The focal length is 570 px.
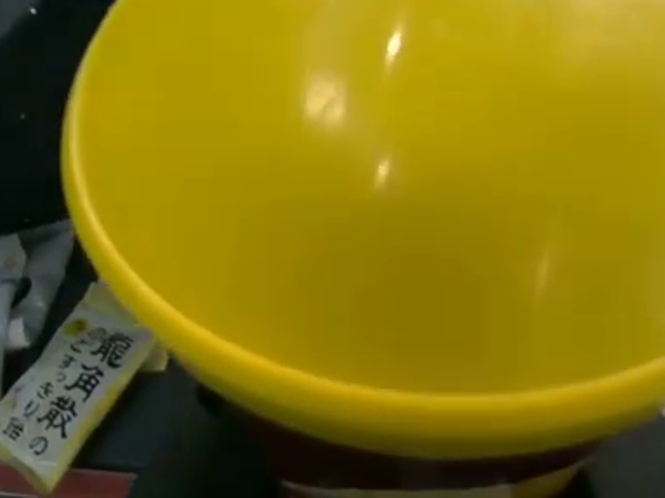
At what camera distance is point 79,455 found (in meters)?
0.518

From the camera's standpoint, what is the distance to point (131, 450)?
508 millimetres

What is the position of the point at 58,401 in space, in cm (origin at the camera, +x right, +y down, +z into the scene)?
(-25.6, 14.3, 53.5)

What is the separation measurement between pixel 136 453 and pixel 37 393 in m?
0.126

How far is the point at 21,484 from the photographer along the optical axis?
0.545m

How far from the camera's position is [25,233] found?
2.311 feet

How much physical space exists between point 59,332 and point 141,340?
0.348 feet

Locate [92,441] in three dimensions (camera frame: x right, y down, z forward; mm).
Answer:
(-219, 177, 523)

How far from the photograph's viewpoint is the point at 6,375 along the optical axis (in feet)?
1.976

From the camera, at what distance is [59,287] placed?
0.676 m

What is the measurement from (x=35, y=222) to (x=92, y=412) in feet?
1.071

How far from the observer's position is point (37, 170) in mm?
661

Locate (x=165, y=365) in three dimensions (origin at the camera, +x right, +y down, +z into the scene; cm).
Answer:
(-16.2, 11.3, 55.6)

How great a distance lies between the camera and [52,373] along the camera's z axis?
1.838 ft

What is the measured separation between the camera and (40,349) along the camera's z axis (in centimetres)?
61.4
